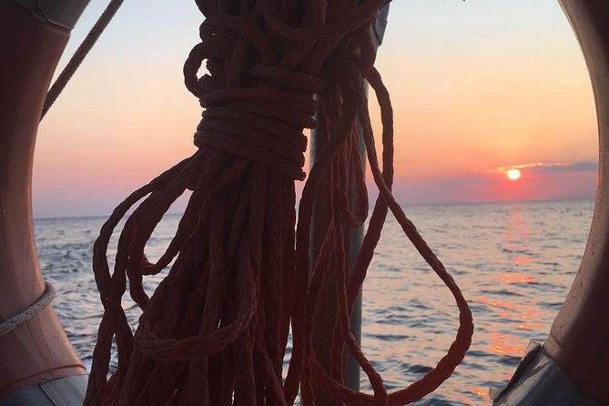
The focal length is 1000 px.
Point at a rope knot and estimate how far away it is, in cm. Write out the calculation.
Location: (260, 122)
Edge pixels: (200, 121), (314, 122)
Apparent size = √((314 − 200)² + (122 − 121)²) = 114 px
Real size ≈ 8.3 cm
Depth = focal length × real size / apparent size = 1000 × 8.3 / 114 = 72.8 cm
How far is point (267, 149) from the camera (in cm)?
72.8
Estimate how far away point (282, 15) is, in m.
0.728
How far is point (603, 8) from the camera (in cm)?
84.3
